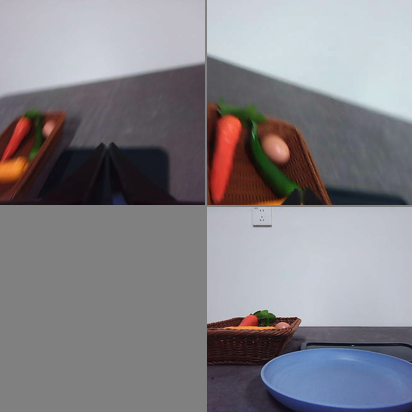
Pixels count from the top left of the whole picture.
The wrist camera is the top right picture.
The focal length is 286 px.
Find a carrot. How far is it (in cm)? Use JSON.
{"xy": [223, 155], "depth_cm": 41.9}
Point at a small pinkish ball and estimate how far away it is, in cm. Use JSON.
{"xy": [276, 147], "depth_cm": 49.7}
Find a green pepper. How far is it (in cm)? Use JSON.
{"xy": [267, 165], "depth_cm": 46.7}
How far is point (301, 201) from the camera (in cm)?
11.9
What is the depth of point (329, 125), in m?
0.772
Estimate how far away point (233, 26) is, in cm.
71.4
